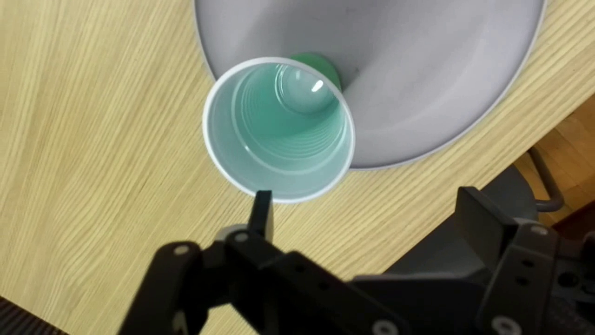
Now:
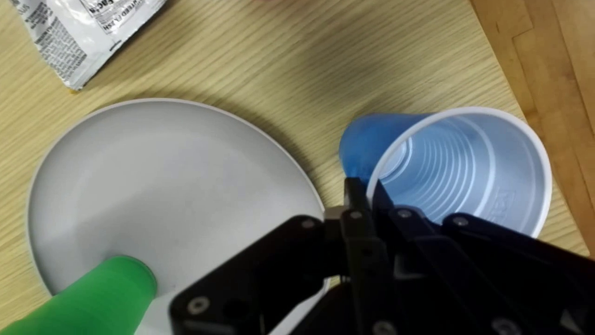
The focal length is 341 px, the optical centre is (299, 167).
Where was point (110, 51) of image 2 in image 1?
out of view
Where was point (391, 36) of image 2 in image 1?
out of view
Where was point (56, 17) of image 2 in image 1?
out of view
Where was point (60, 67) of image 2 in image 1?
out of view
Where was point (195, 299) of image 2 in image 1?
on the gripper
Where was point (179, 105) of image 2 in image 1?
out of view
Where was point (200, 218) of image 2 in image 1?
out of view
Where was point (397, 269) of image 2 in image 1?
on the gripper
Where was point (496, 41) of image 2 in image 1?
out of view
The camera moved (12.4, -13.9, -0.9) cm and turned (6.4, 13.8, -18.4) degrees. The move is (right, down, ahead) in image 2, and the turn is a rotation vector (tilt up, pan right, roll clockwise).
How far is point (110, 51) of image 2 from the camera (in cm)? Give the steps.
Match in image 1: out of view, so can't triangulate
Depth ~ 23.6 cm
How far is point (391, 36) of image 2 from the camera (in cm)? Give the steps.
Match in image 1: out of view, so can't triangulate
Depth ~ 24.7 cm
